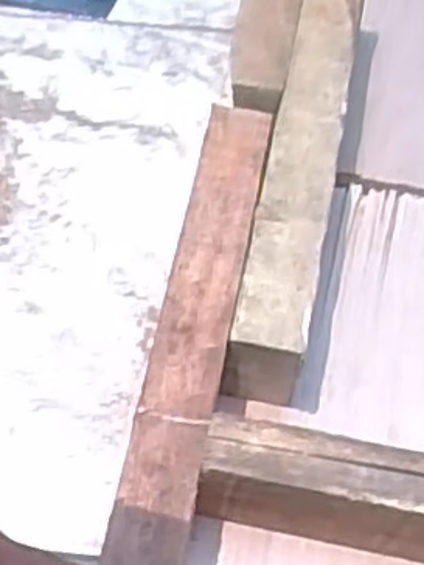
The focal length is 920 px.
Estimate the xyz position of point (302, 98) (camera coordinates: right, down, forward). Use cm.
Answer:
(4.9, -10.2, 53.8)

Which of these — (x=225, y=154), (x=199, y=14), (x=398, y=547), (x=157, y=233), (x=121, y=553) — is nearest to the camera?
(x=121, y=553)

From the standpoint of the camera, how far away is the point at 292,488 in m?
0.403

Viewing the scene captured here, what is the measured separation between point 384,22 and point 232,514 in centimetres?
38.6

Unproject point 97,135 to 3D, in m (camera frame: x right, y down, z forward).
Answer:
(-0.077, -0.097, 0.622)

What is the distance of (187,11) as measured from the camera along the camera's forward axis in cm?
70.8

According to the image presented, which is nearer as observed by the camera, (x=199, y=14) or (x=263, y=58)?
(x=263, y=58)

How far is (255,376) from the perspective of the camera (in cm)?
47.0

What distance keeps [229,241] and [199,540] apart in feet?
0.503

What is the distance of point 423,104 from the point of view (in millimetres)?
635

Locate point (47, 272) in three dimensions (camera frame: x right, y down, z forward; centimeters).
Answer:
(-10.0, -0.6, 55.3)

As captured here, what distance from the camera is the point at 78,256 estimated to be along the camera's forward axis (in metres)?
0.563

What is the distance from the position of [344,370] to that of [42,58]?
32.3 cm

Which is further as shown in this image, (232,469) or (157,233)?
(157,233)

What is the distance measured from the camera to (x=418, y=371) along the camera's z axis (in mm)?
513

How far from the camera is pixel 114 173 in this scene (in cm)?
60.0

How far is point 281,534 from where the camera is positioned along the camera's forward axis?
1.474 ft

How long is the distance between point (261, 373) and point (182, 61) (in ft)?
0.960

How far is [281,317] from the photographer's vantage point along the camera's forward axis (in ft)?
1.494

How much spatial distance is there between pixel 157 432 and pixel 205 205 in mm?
136

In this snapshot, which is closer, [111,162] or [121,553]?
[121,553]

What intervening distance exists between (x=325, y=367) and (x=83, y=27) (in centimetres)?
33.5

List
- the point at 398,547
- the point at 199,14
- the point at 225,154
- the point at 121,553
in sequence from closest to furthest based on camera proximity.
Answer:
the point at 121,553 < the point at 398,547 < the point at 225,154 < the point at 199,14
